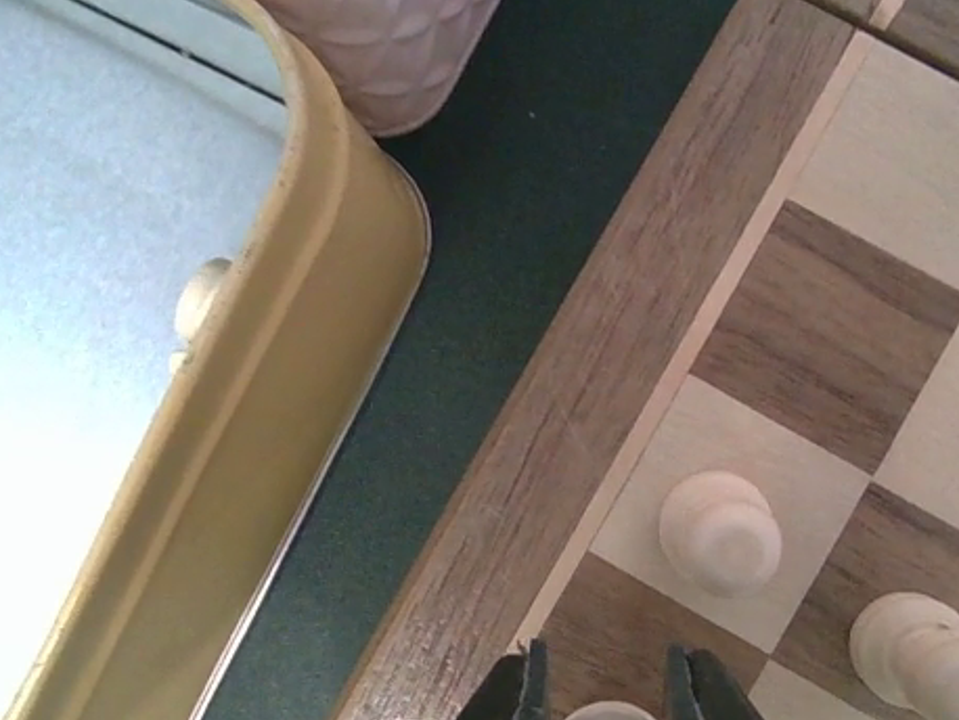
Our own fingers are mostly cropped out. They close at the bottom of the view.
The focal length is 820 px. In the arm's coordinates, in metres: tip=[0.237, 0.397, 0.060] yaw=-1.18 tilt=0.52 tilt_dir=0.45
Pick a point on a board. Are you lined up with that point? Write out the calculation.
Board: at (880, 294)
Where the gripper would land: (605, 697)
Error right in the picture ≈ 0.040 m
Error up in the picture ≈ 0.052 m
Picture right, in the arm's axes = (cos(yaw), sin(yaw)) = (cos(-1.18), sin(-1.18)) = (0.381, -0.925)
Picture up, in the arm's axes = (-sin(yaw), cos(yaw)) = (0.925, 0.381)
Move = error right × picture right + error up × picture up = 0.040 × (0.381, -0.925) + 0.052 × (0.925, 0.381) = (0.063, -0.017) m
Target = tip + move = (0.237, 0.397) + (0.063, -0.017) = (0.300, 0.380) m
Length of the move = √(0.063² + (-0.017)²) = 0.065 m
Lined up (within 0.02 m)? 0.065 ≥ 0.02, so no
